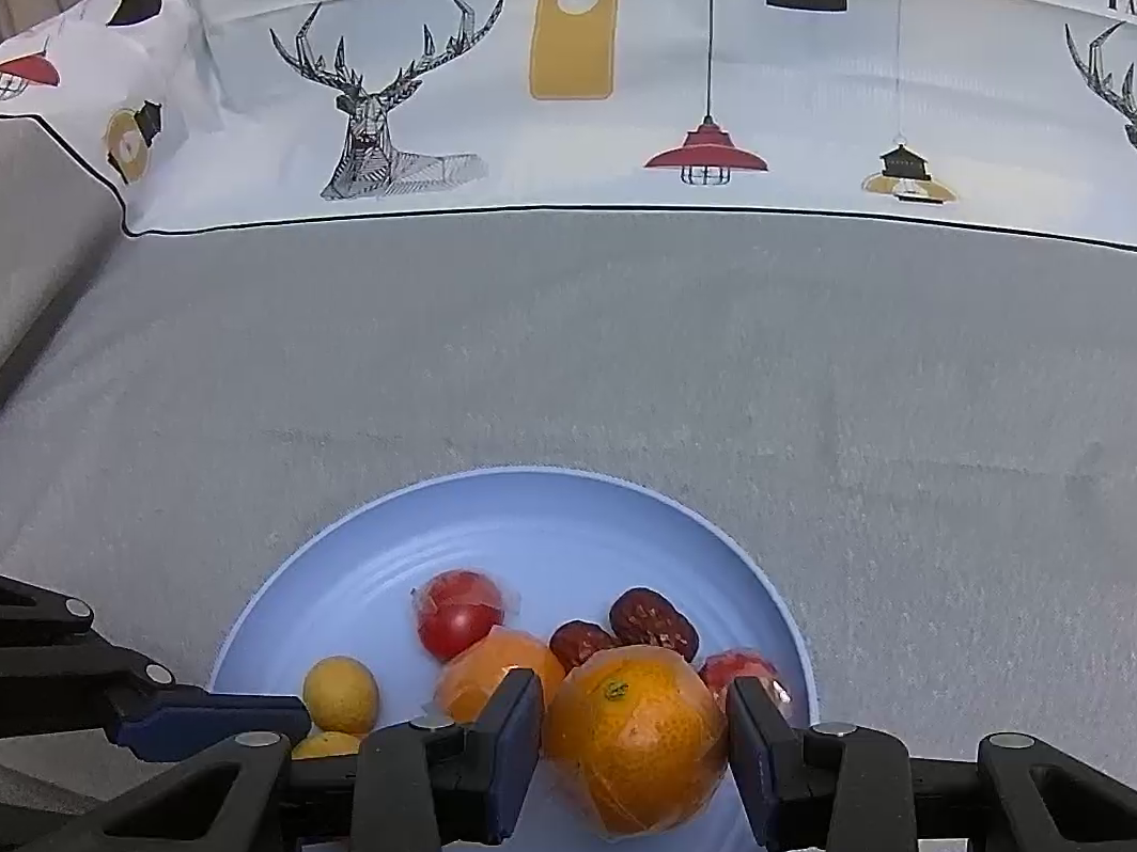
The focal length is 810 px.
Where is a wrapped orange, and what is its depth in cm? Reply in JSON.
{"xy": [638, 740], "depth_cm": 12.7}
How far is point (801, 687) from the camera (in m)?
0.234
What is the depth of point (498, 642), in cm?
24.4
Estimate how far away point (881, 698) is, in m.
0.257
